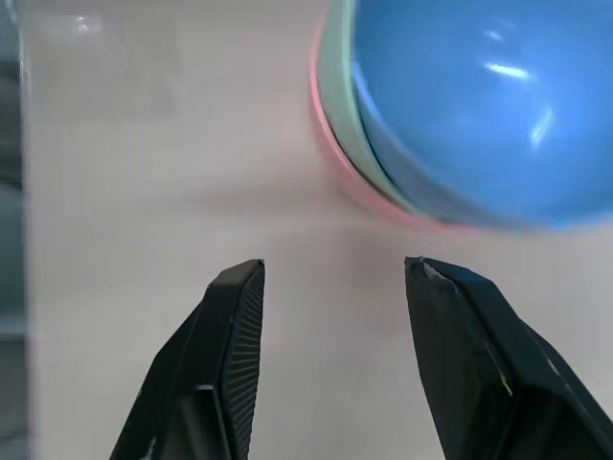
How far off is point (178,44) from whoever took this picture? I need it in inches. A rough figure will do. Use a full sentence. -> In camera coordinates, point (178,44) has a depth of 9 inches.
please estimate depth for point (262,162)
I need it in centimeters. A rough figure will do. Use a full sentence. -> The depth of point (262,162) is 22 centimeters.
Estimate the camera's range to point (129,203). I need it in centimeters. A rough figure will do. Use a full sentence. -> The camera sees point (129,203) at a depth of 20 centimeters.
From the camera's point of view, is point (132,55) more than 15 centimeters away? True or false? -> true
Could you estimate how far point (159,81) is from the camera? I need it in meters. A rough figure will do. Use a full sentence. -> Point (159,81) lies at roughly 0.22 meters from the camera.
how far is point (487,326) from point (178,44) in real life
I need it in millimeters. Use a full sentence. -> As the crow flies, point (178,44) to point (487,326) is 226 millimeters.
